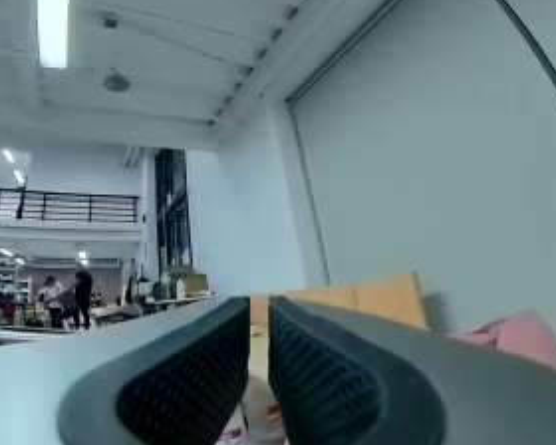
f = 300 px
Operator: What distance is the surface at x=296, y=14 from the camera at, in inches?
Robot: About 74.5 inches
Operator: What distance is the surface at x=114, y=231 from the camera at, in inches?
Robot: About 207.7 inches
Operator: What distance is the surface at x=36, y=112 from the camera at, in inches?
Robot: About 87.2 inches
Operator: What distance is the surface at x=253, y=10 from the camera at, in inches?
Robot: About 71.3 inches
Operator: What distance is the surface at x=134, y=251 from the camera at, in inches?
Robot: About 215.4 inches
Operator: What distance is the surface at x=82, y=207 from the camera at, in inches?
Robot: About 198.8 inches
